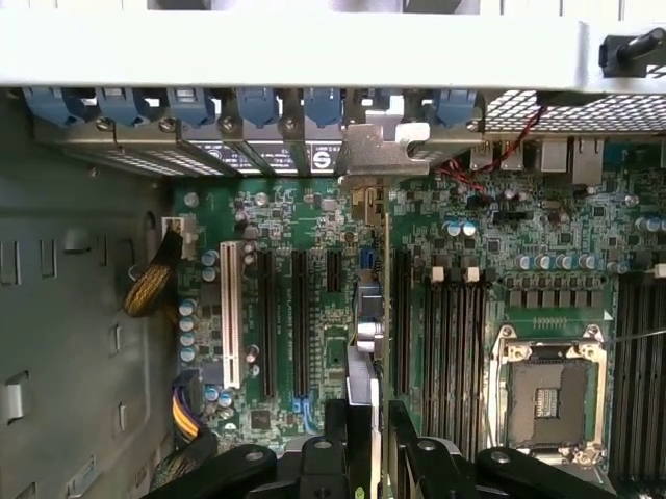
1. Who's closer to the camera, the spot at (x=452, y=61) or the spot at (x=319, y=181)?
the spot at (x=452, y=61)
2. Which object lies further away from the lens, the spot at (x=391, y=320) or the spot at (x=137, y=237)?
the spot at (x=391, y=320)
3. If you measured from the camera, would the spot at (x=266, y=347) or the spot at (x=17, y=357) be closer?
the spot at (x=17, y=357)
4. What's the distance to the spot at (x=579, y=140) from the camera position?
21.8 cm
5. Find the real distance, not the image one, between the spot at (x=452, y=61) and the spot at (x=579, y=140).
16.4 cm
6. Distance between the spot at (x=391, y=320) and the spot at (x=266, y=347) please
7.7 cm
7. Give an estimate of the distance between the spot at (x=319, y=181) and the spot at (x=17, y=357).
16.9 cm
